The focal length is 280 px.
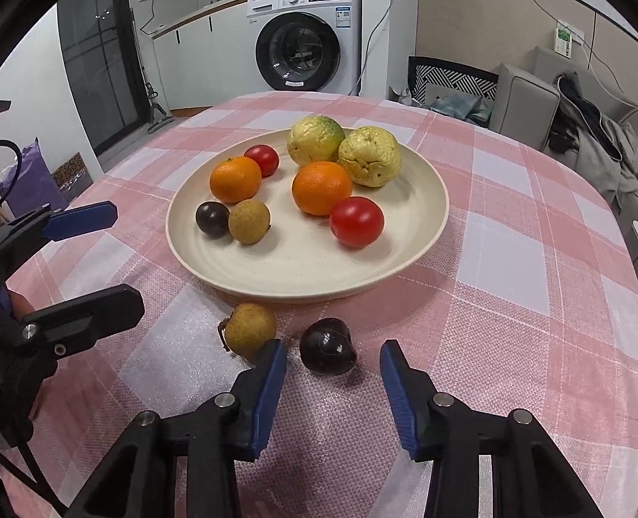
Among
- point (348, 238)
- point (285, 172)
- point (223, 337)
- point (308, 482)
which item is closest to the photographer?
point (308, 482)

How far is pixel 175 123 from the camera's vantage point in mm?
2263

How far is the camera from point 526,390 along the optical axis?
0.102 meters

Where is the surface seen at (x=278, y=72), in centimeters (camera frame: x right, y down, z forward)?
(-25.7, -113.8, 136.8)

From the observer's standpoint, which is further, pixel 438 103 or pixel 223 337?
pixel 438 103

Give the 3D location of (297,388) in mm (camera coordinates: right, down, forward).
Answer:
(-11, 61, 119)

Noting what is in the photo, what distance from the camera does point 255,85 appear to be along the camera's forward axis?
5.361 feet

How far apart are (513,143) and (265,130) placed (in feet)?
1.208

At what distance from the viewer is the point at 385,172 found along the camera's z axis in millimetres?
194

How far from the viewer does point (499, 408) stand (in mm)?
100

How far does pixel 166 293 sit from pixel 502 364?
0.210m

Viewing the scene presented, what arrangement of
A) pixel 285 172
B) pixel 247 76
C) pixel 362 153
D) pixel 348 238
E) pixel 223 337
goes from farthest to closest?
1. pixel 247 76
2. pixel 285 172
3. pixel 362 153
4. pixel 348 238
5. pixel 223 337

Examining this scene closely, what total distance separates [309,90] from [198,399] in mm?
1654

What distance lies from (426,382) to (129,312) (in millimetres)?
112

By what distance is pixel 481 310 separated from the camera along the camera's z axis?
0.455 feet

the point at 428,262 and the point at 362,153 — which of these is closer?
the point at 428,262

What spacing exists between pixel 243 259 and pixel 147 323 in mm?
78

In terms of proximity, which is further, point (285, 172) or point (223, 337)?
point (285, 172)

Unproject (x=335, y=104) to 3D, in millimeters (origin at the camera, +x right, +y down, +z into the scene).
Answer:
(26, -264, 412)

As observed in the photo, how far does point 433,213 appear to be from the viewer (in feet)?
0.568

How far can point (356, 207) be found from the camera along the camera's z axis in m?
0.157

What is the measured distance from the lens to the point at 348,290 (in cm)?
12.5

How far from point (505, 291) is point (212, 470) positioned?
0.586 ft
